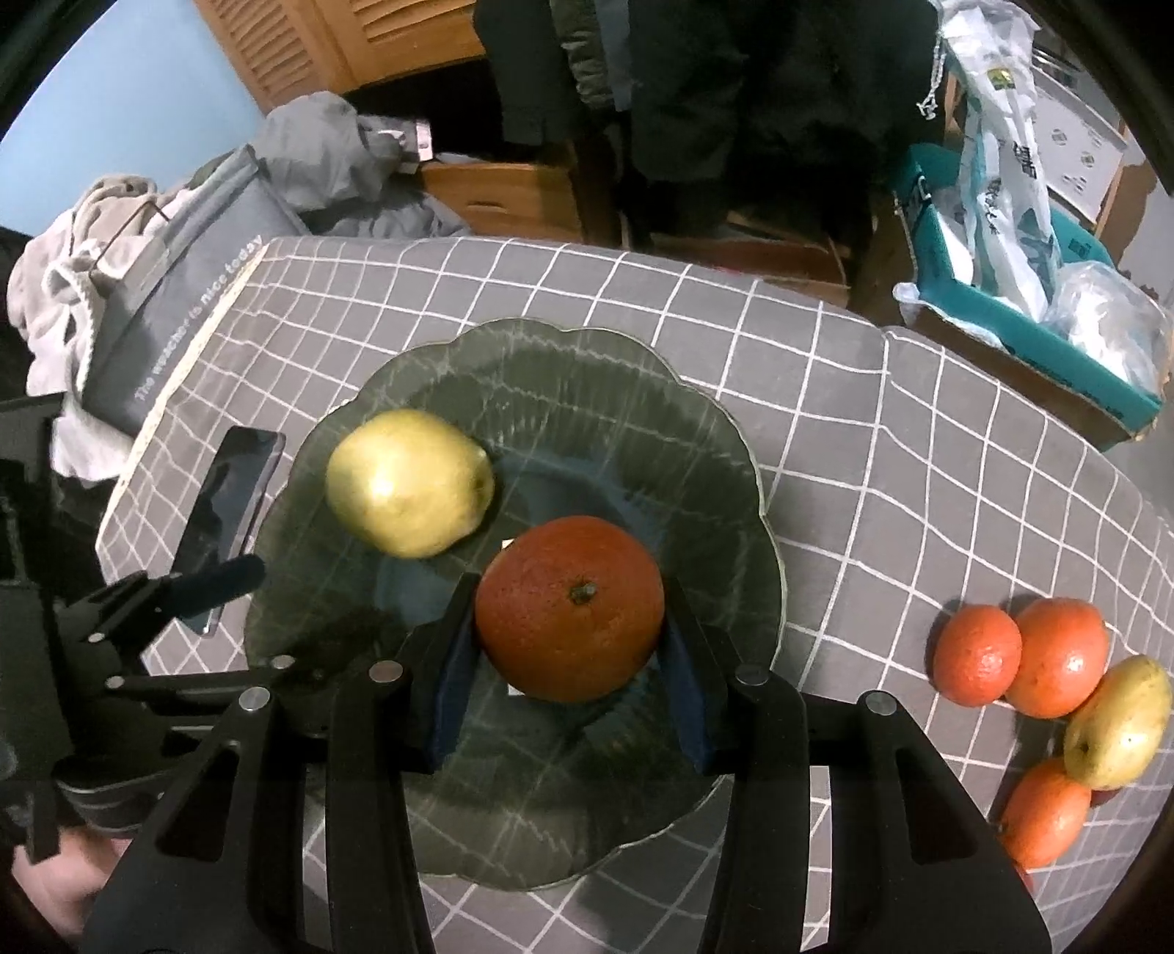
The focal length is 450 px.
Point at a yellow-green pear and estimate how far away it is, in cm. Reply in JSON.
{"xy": [408, 481], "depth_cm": 18.0}
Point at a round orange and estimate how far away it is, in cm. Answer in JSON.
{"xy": [571, 610], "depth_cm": 9.2}
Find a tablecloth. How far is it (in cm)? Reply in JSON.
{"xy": [918, 456], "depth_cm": 16.9}
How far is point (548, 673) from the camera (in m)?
0.091
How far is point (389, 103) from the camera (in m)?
0.607
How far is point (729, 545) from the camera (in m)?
0.152
